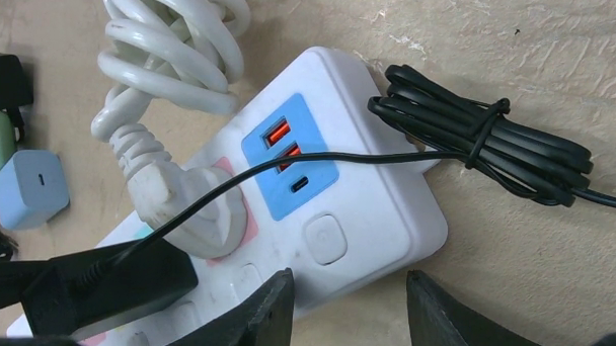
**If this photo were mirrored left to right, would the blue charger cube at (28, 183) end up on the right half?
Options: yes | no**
yes

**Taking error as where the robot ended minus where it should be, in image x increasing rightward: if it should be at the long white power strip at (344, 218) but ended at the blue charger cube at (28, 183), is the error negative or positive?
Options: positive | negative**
negative

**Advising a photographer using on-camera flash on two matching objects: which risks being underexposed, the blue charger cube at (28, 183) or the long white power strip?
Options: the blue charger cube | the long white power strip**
the blue charger cube

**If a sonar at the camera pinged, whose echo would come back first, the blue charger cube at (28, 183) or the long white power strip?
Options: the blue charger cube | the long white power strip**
the long white power strip

